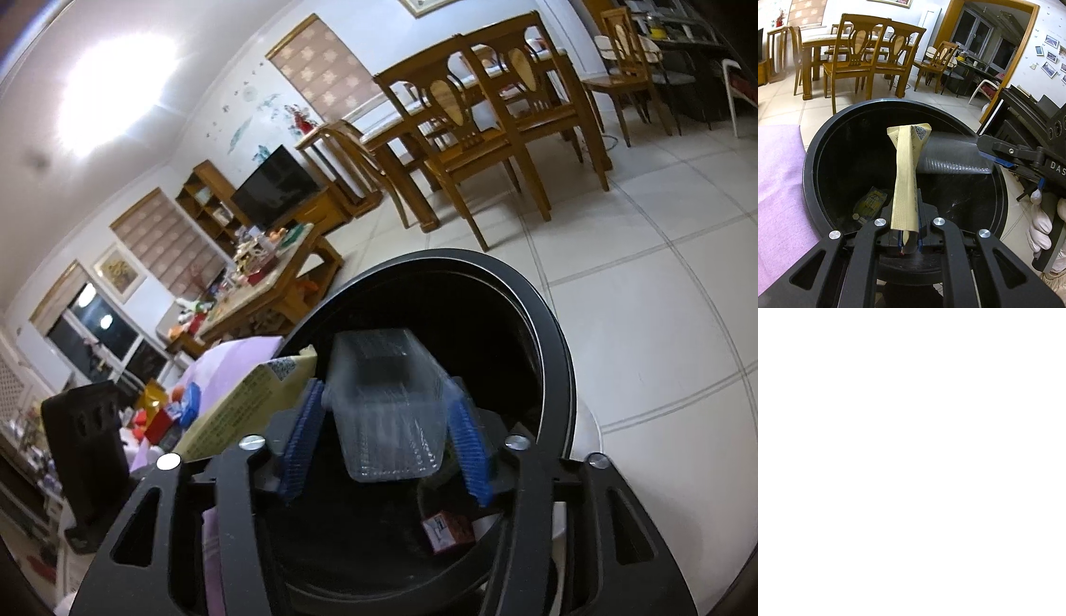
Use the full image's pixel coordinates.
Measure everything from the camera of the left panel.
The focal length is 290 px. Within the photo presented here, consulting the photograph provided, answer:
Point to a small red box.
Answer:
[447,531]

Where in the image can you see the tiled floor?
(639,265)

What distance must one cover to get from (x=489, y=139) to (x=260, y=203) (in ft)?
10.567

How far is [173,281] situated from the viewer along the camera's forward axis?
3.352 metres

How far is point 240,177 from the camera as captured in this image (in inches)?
139.51

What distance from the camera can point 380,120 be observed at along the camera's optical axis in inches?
110.27

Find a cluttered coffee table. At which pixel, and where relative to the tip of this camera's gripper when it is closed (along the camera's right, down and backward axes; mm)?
(265,284), offset (-752, -253, -1663)

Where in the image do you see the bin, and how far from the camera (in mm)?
[545,322], 143 mm

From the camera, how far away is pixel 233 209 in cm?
358.0

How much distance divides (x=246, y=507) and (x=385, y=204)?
122.64 inches

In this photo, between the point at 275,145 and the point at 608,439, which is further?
the point at 275,145

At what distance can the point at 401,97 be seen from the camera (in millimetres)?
2506

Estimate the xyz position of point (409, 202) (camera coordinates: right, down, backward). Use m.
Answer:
(0.185, -0.765, -1.836)

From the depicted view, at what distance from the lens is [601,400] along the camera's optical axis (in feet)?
2.170

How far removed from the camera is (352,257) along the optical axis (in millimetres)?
2433

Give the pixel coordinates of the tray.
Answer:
(388, 416)

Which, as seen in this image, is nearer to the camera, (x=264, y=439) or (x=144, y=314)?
(x=264, y=439)

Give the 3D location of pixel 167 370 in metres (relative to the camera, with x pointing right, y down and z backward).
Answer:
(-2.773, 0.678, -3.033)

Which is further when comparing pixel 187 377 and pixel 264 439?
pixel 187 377

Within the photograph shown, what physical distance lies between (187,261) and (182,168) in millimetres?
1634

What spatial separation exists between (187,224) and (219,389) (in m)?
4.584

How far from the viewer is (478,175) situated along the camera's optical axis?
6.871 ft
